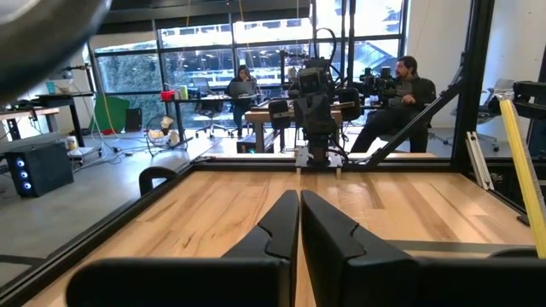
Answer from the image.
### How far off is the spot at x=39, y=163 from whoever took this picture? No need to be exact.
Around 304 centimetres.

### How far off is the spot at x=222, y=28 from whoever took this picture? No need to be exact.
Around 454 centimetres.

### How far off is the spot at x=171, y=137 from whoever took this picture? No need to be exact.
Around 470 centimetres.

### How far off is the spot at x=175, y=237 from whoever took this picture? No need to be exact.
Around 48 centimetres.

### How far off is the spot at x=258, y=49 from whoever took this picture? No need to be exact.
Around 455 centimetres.

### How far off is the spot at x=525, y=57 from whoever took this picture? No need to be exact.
Around 324 centimetres.

